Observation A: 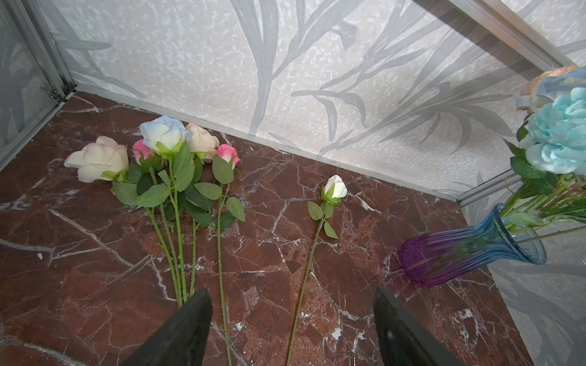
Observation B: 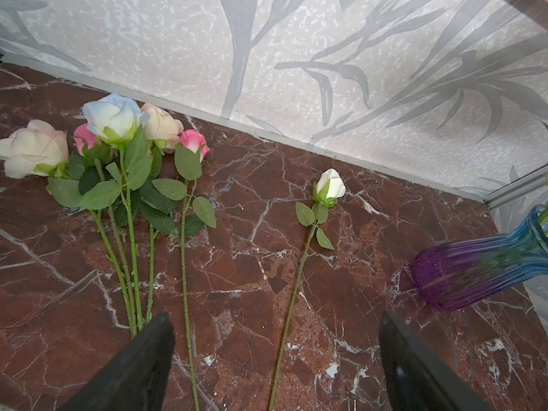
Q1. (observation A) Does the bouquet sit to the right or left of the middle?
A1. left

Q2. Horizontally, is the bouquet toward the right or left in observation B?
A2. left

